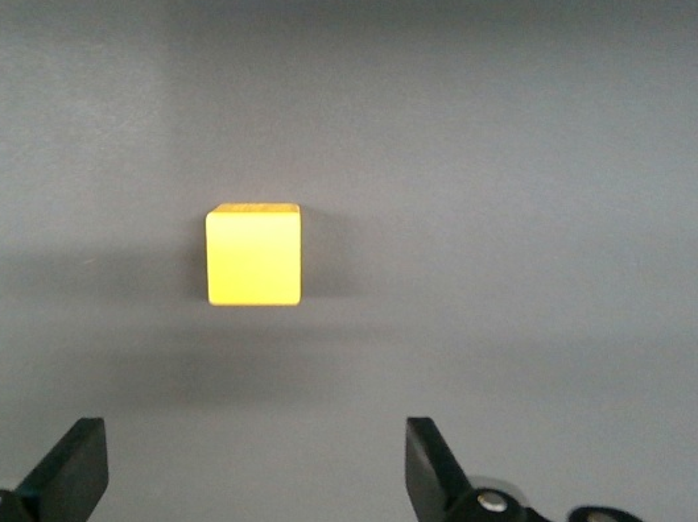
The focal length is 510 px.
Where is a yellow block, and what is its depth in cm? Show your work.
Pixel: (253, 240)
Edge pixels: (207, 254), (300, 254)
Size in the image = 300 - 207 = 93 px
True size ≈ 4.8 cm
Depth = focal length * true size / size in the image = 510 * 4.8 / 93 = 26.3 cm
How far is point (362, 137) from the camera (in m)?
0.305
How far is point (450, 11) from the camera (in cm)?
29.1
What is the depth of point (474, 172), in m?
0.308
